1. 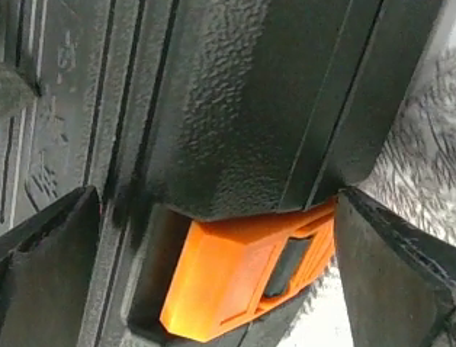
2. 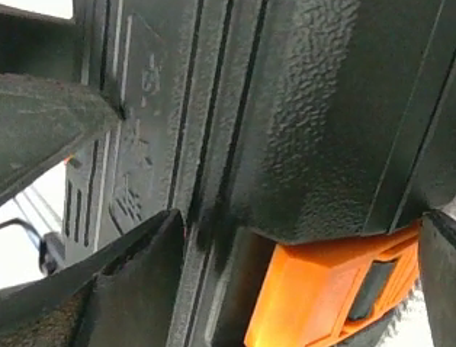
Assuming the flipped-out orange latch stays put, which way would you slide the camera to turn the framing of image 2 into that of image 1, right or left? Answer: Right
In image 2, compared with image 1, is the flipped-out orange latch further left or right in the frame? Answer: Right
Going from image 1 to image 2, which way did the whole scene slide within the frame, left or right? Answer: Right
